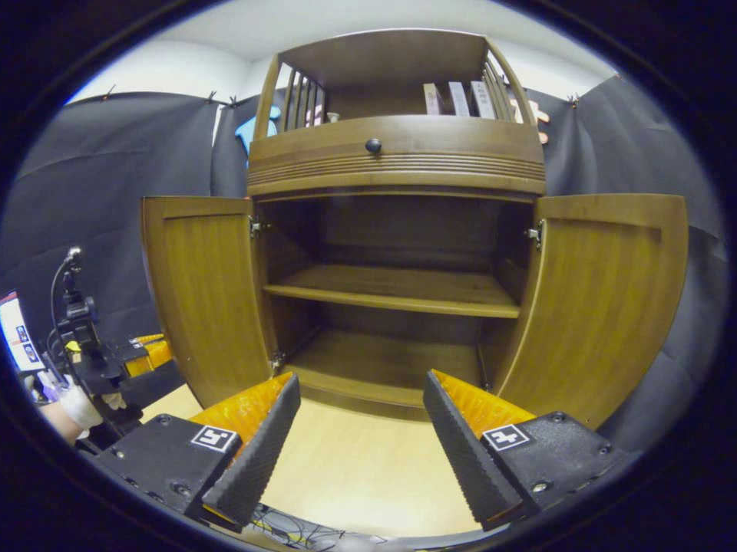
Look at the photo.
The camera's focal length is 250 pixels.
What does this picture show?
A wooden cabinet stands with both of its lower doors open and its lower shelves empty, seen past the two jaws of a gripper.
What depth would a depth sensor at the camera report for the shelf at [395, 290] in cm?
50.7 centimeters.
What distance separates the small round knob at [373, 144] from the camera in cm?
34.5 centimeters.
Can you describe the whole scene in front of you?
My two black and orange gripper jaws point towards a brown wooden cabinet whose lower doors are wide open, showing two empty levels inside. Above them is a drawer front with a dark round knob, and an open top section holds a few upright book-like items. Black cloth hangs around the area, and on the left a gloved hand is near another black and orange device.
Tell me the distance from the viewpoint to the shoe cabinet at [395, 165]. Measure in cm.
35.4 centimeters.
